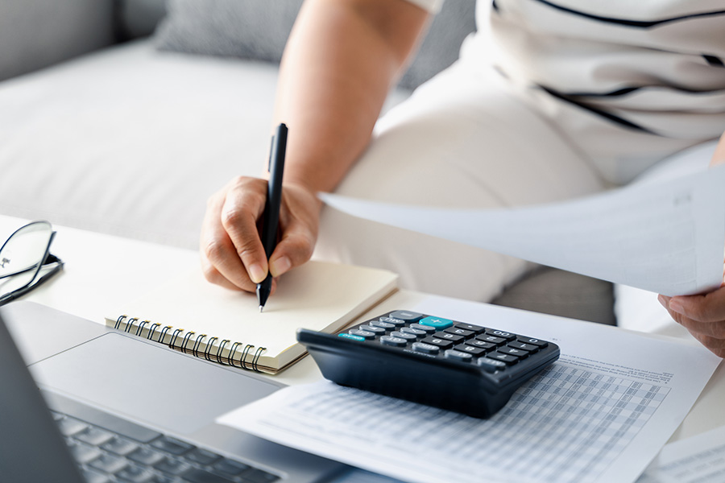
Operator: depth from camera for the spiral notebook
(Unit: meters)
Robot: Close to 0.71 meters.
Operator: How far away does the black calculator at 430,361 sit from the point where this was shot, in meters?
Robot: 0.59 meters or so.
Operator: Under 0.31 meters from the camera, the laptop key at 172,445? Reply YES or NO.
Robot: NO
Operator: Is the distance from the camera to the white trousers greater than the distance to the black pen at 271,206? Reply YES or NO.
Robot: YES
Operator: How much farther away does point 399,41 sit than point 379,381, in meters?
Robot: Approximately 0.45 meters.
